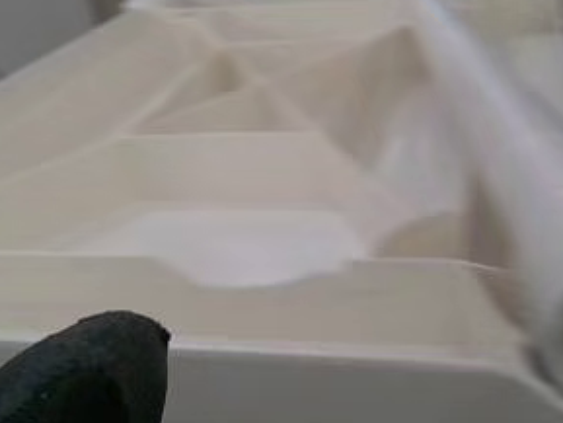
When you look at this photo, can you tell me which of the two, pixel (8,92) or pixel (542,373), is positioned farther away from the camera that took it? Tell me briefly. Between pixel (8,92) and pixel (542,373), the one lying at greater depth is pixel (8,92).
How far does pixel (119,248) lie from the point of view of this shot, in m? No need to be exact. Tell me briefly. The distance from the camera to pixel (119,248) is 0.33 m.
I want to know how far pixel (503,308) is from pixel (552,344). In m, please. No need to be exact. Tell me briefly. The segment joining pixel (503,308) and pixel (552,344) has a length of 0.04 m.
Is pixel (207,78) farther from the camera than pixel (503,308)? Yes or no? yes
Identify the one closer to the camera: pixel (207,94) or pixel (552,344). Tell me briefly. Out of pixel (207,94) and pixel (552,344), closest to the camera is pixel (552,344).
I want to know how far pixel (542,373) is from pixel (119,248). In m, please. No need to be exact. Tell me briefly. The straight-line distance between pixel (542,373) and pixel (119,248) is 0.21 m.
